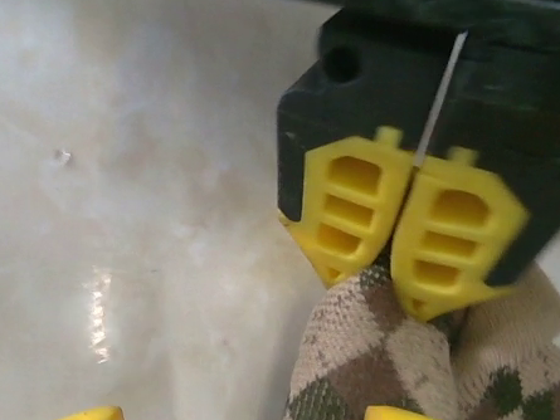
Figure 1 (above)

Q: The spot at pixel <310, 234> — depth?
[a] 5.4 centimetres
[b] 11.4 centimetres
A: b
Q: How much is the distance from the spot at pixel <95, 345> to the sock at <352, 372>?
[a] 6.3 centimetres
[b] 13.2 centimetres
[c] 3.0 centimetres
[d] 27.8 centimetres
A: a
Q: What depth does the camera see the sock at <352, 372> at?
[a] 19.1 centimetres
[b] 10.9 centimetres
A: b
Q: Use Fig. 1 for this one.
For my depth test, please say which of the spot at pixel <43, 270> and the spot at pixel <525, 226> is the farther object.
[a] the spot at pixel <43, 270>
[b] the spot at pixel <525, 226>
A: a
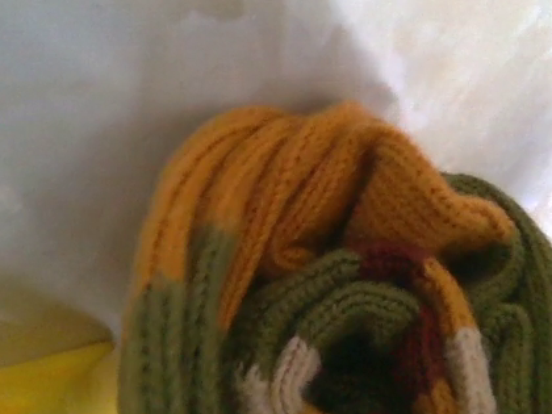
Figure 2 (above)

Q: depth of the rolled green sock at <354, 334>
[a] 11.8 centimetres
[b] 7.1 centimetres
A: b
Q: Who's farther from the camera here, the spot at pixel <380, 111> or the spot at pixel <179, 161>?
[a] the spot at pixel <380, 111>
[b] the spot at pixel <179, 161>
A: a
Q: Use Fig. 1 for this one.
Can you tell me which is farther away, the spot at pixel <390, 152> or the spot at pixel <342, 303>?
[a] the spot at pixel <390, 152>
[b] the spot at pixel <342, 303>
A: b
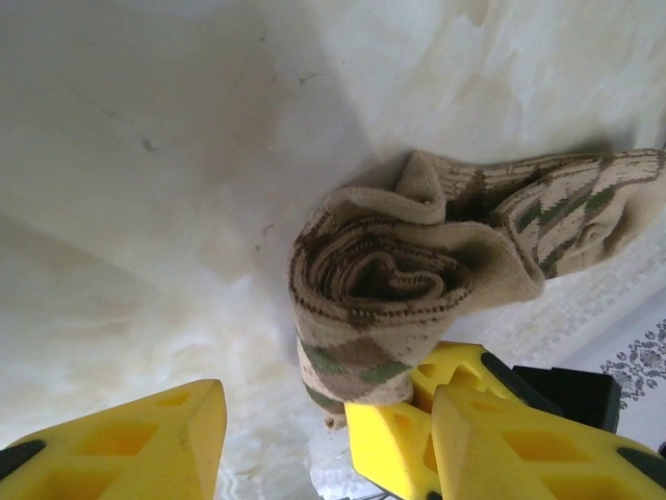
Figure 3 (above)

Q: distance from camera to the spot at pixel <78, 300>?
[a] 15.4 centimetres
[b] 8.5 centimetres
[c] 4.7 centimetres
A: b
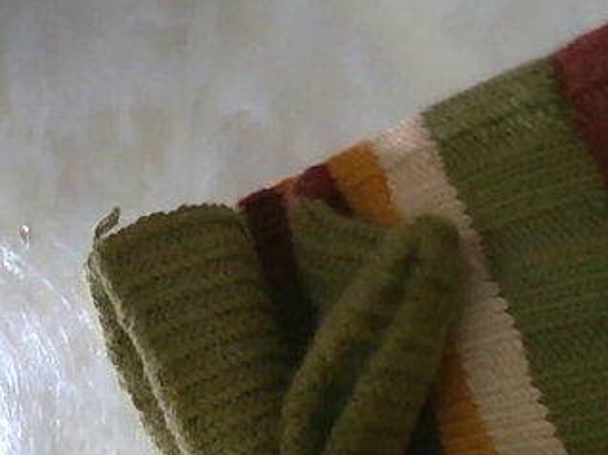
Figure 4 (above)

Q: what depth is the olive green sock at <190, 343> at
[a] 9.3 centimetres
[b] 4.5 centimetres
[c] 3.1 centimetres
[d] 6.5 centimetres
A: a
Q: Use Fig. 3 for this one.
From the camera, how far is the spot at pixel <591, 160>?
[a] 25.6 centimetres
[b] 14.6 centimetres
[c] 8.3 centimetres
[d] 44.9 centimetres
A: b
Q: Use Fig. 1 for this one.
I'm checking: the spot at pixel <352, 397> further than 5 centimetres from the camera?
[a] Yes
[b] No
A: a
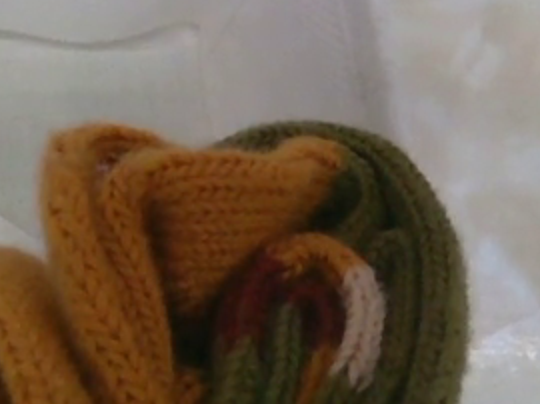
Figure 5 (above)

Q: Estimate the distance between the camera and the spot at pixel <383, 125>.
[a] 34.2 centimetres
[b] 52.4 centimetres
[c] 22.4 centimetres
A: c
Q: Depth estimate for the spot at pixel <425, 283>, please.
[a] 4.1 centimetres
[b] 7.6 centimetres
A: b
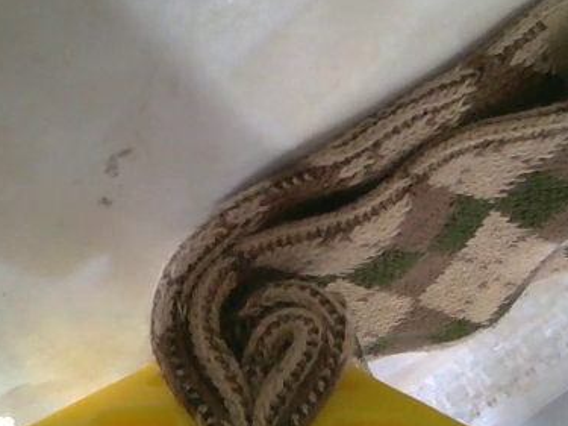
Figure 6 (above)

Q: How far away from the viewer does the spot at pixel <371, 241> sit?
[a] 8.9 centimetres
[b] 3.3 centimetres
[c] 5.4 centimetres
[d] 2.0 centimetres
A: a
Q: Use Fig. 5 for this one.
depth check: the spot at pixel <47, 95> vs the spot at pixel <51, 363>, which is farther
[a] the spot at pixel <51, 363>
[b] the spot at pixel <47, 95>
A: b
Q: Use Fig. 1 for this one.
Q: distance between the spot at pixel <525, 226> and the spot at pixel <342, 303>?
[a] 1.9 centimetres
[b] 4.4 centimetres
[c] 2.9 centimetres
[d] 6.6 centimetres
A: b
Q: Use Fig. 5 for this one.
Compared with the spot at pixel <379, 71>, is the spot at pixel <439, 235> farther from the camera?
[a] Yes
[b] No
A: b
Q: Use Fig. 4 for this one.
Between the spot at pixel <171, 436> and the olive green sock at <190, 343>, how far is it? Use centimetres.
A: 1.4 centimetres
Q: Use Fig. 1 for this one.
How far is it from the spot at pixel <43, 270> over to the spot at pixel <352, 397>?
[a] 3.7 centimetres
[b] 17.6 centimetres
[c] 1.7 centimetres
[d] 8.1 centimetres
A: d
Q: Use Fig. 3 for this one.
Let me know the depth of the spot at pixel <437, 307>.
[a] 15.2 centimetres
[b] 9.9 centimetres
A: b
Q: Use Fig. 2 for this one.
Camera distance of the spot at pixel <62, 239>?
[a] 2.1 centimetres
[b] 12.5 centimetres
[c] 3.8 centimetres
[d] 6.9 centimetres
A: d
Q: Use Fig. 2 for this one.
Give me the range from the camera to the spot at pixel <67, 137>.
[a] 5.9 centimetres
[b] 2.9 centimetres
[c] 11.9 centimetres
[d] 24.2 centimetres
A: a
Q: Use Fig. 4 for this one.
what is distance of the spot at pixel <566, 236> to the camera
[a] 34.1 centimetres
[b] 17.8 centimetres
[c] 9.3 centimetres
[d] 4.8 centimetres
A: c
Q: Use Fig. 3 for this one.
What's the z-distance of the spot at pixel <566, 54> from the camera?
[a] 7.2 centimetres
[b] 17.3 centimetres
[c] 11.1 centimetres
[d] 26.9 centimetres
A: c
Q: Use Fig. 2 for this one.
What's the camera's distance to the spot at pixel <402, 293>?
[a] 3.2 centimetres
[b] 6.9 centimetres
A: b
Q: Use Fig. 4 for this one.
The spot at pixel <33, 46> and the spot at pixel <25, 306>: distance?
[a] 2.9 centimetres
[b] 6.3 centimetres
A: b
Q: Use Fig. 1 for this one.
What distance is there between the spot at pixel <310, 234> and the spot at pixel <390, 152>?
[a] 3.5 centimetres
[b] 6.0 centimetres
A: a
